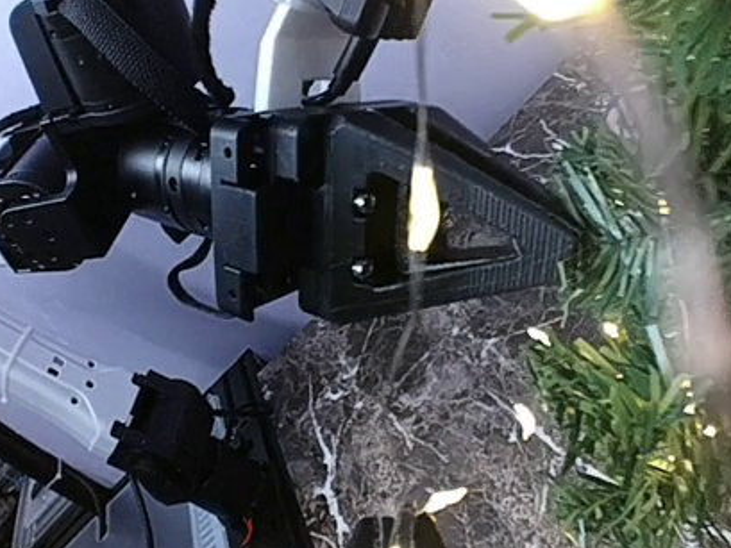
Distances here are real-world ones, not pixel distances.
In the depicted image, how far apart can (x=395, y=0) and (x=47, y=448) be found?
706 mm

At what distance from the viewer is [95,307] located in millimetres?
645

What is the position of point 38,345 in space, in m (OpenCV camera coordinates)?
(-0.251, 0.058, 0.423)

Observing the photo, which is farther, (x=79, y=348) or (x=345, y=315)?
(x=79, y=348)

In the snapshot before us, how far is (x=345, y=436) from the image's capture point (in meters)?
0.50

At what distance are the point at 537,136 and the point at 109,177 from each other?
44.9cm

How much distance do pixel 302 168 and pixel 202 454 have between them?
0.35 meters

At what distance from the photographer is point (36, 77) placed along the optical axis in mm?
220

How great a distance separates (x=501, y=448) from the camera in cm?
38.9

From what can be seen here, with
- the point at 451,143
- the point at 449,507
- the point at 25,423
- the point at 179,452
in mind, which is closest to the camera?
the point at 451,143

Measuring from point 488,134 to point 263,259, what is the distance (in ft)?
1.85

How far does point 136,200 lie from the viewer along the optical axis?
0.827 feet

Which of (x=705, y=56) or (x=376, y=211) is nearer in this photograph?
(x=705, y=56)

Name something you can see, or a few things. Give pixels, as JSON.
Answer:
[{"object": "light string", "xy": [420, 206]}]

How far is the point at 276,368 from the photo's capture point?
0.65 metres

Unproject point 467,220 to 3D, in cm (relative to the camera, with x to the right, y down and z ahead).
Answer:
(3.0, -1.6, 17.8)

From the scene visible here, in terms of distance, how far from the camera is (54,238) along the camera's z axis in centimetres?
25.4

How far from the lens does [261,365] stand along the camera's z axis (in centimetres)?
70.3
